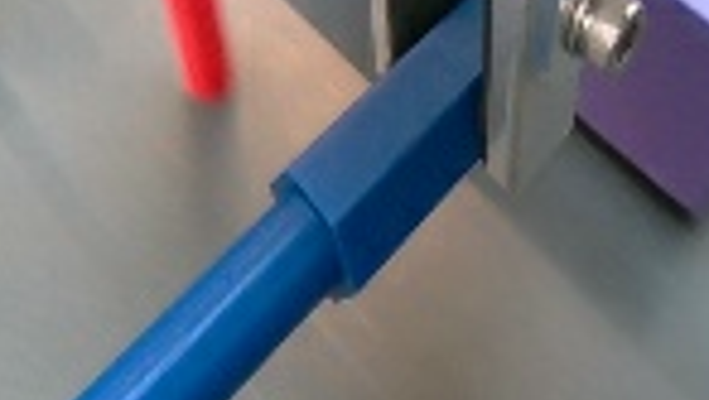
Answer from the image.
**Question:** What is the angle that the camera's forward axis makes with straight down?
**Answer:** about 38 deg

